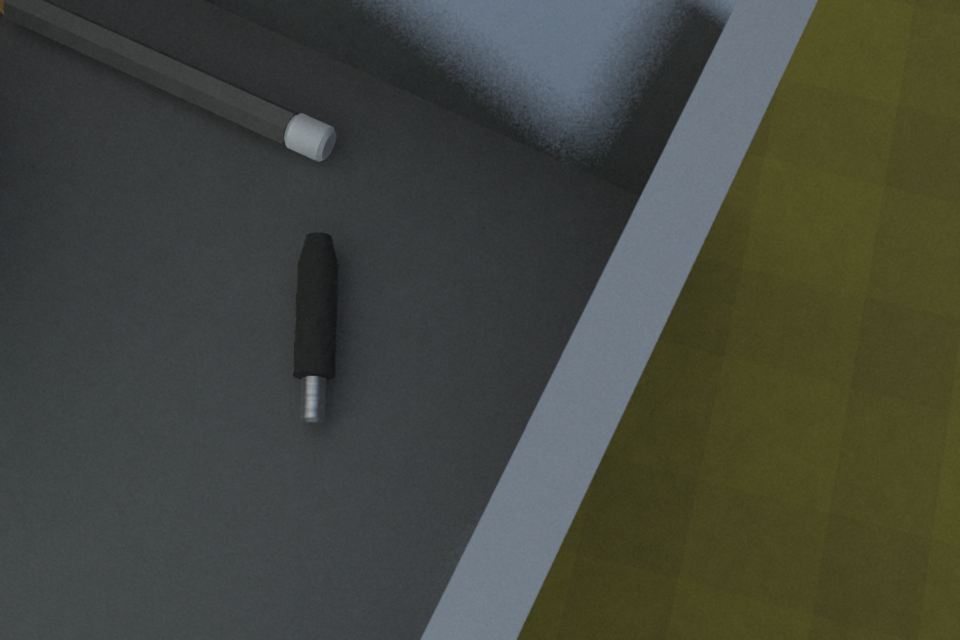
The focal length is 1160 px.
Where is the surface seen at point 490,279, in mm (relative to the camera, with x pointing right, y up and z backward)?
(2, 9, -270)

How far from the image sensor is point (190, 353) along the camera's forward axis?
26.4 centimetres

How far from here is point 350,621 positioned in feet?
0.806

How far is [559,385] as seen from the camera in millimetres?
141

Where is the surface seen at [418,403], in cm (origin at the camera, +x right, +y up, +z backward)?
(-1.4, -1.9, -26.1)

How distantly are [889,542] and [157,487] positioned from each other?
16.1 cm

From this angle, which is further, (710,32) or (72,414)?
(72,414)

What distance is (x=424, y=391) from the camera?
26.1 centimetres

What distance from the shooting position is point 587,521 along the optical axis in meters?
0.256

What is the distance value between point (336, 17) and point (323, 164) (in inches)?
1.36

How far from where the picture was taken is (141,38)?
28.9 cm

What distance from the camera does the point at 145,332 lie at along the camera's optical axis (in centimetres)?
26.5

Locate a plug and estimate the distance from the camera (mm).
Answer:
(315, 324), 256 mm

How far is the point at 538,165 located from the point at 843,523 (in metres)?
0.108

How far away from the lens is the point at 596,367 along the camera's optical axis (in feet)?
0.466

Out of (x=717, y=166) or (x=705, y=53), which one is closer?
(x=717, y=166)

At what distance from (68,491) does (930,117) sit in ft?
0.731

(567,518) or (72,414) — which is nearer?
(567,518)
